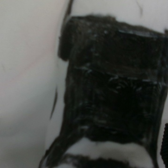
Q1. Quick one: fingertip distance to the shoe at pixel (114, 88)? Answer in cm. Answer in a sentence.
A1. The separation between the fingertips and the shoe at pixel (114, 88) measures 4.4 cm.

